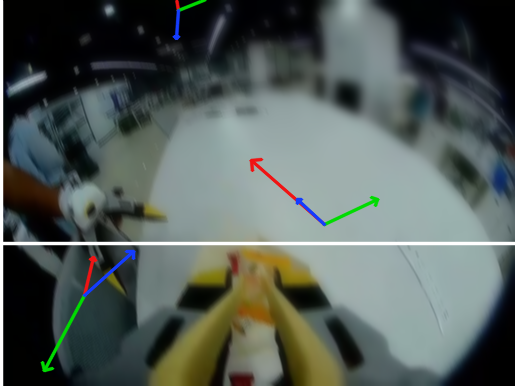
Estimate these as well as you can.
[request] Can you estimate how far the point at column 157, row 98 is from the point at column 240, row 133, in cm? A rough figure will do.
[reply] 668 cm.
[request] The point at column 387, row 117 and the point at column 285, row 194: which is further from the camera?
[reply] The point at column 387, row 117.
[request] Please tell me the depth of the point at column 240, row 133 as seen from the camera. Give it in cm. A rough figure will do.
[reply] 74 cm.
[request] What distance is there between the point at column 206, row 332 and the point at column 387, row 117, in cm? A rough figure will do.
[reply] 337 cm.
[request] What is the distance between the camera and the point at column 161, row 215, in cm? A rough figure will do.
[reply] 29 cm.
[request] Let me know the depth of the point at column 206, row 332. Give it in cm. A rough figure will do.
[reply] 4 cm.
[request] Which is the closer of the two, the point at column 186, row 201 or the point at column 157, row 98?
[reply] The point at column 186, row 201.
